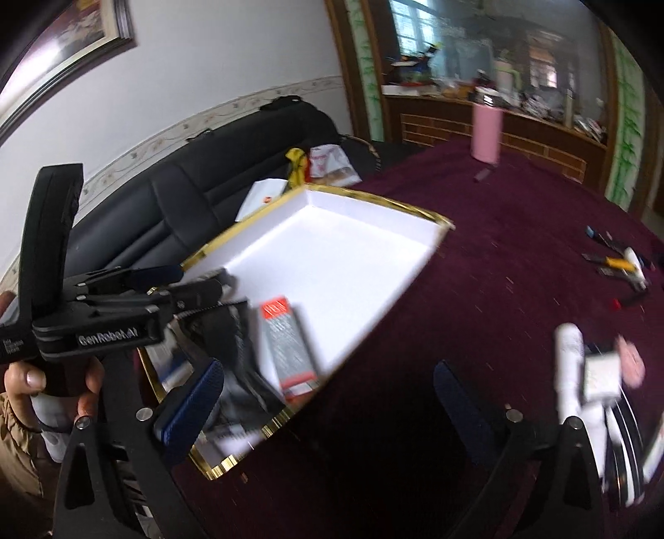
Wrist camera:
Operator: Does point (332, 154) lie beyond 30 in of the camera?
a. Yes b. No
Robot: a.
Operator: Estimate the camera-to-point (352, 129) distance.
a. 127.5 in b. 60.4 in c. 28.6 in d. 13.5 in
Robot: b.
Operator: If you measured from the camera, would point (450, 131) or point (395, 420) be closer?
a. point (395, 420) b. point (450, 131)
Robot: a.
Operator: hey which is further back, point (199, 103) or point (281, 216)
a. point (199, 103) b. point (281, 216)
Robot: a.
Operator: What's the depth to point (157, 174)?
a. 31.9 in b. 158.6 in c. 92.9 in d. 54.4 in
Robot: a.
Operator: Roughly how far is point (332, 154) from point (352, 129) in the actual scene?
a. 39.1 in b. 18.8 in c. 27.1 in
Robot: c.
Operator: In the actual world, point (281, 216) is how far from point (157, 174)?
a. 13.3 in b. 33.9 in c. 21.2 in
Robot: b.
